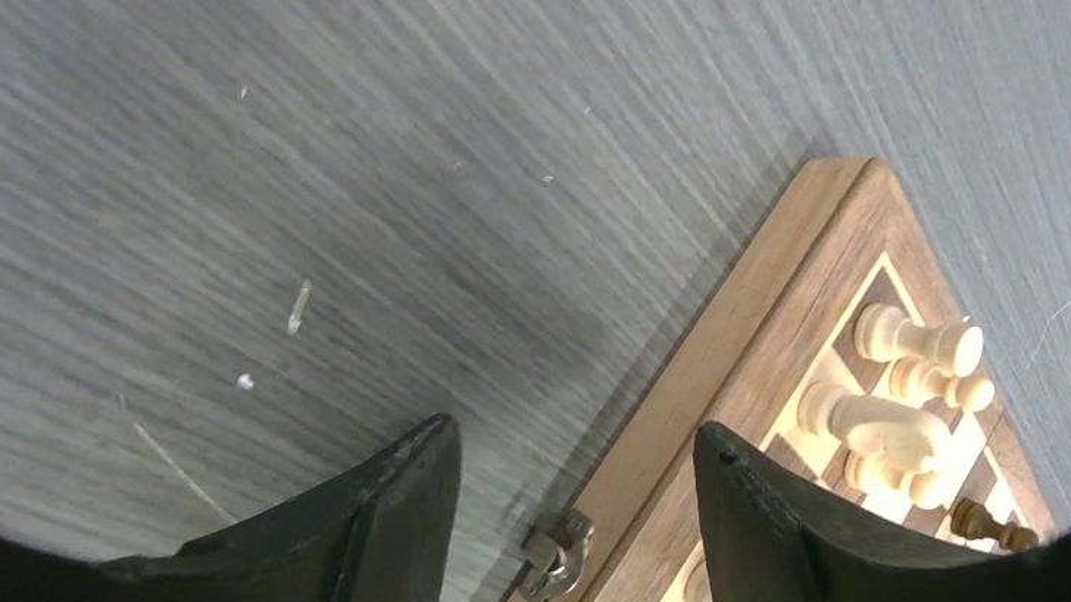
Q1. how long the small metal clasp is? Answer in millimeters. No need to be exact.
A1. Roughly 26 millimeters.

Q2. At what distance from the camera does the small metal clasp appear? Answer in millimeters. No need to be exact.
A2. Roughly 166 millimeters.

